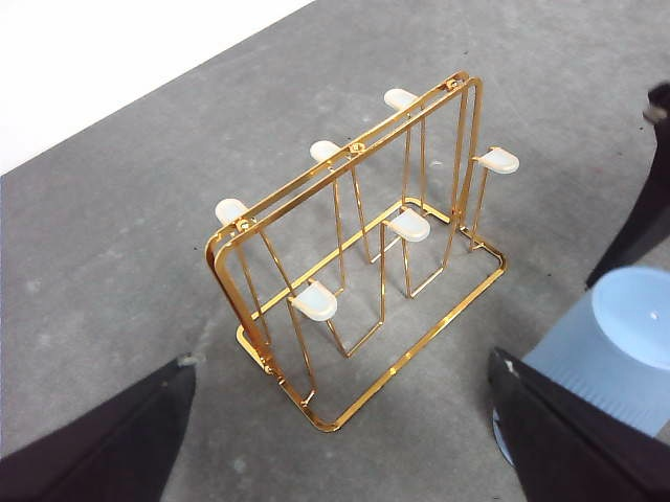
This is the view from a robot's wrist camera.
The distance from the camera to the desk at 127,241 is 50.6 centimeters.
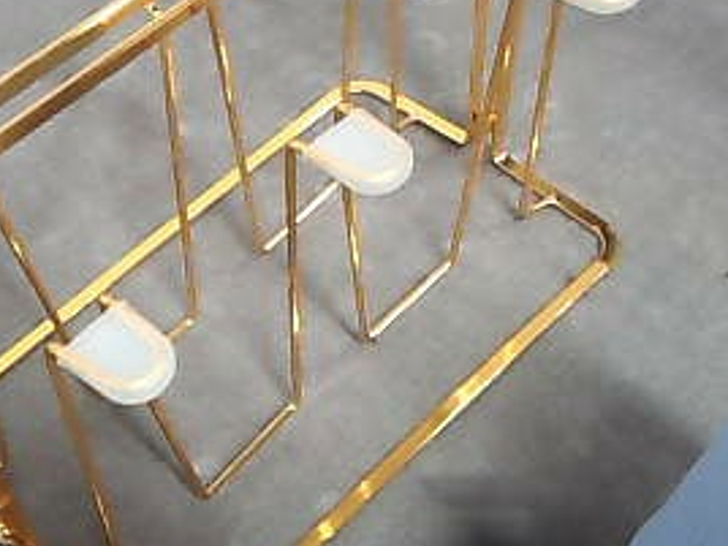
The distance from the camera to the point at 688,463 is 41.4 centimeters.
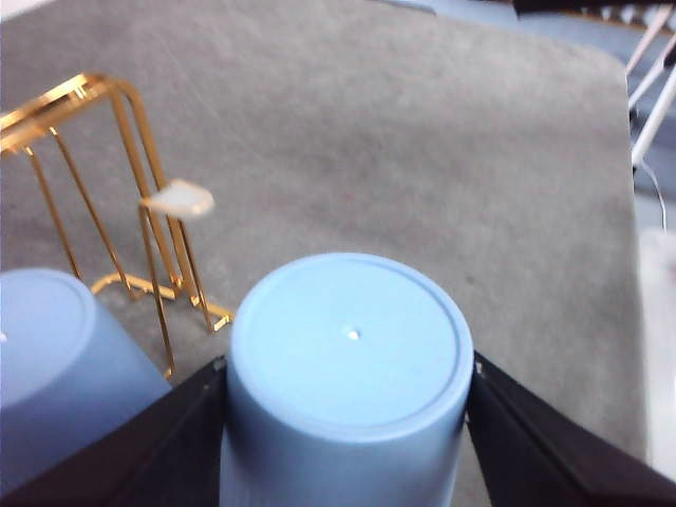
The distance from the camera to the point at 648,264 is 40.0 centimeters.
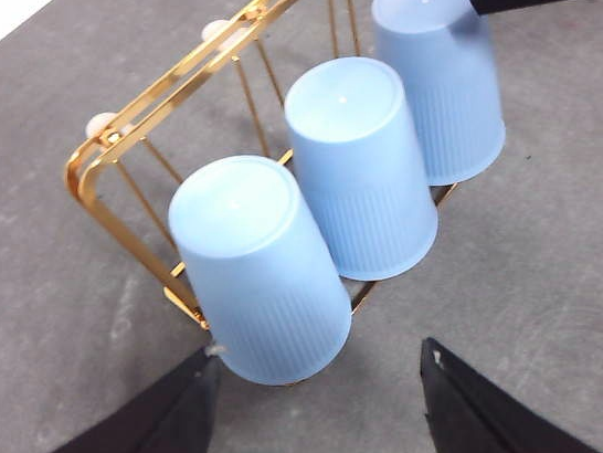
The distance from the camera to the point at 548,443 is 7.5 centimeters.
